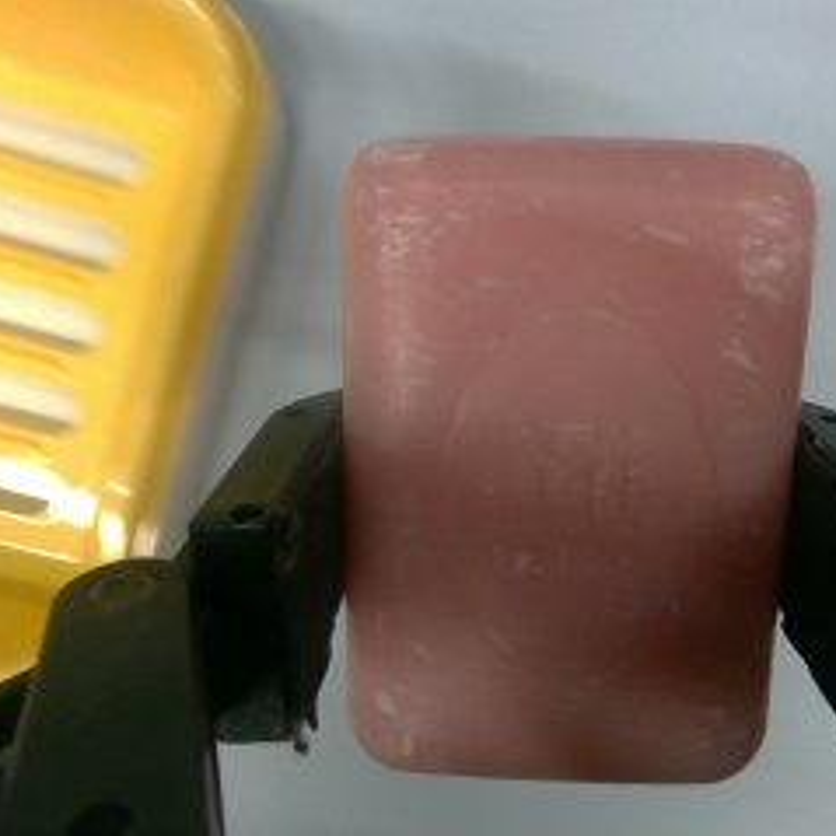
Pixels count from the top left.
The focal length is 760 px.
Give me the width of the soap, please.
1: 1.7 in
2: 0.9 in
1
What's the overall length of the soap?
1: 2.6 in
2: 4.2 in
1
